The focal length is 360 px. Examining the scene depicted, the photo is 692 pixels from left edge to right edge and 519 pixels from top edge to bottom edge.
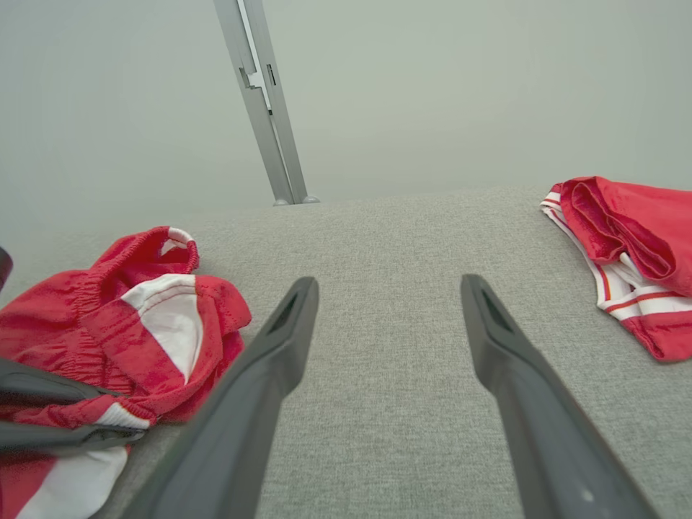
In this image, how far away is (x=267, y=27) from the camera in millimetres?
625

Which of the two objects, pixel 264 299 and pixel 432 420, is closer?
pixel 432 420

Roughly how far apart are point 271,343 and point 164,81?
2.551 feet

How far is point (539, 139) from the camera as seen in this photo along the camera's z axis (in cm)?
67.3

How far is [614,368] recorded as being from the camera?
19.1cm

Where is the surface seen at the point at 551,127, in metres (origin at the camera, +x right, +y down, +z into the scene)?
(0.400, -0.257, 0.658)

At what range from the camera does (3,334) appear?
218mm

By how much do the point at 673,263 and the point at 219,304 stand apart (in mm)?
272

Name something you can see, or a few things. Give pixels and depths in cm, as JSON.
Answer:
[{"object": "metal post", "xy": [269, 107], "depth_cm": 70.1}, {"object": "shorts", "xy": [132, 316], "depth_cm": 21.2}]

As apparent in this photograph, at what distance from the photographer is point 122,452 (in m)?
0.199

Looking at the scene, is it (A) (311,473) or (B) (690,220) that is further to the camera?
(B) (690,220)

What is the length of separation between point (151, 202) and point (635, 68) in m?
1.022

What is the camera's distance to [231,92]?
27.34 inches

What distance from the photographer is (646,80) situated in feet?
1.933

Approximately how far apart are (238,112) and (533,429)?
2.515 feet

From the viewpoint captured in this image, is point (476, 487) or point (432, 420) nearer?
point (476, 487)

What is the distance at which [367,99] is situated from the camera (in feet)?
2.201

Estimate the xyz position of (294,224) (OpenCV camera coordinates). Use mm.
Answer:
(-56, -39, 403)
